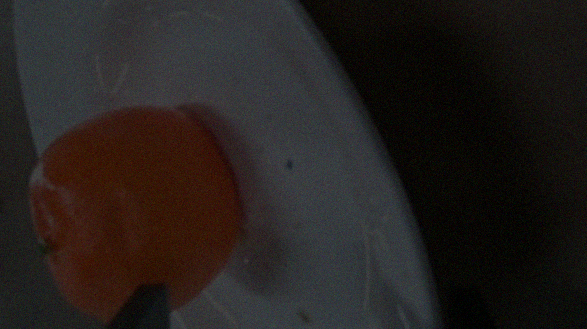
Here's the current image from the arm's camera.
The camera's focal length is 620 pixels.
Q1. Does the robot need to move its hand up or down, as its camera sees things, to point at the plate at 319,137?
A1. Up.

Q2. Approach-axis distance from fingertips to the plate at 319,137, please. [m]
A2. About 0.022 m.

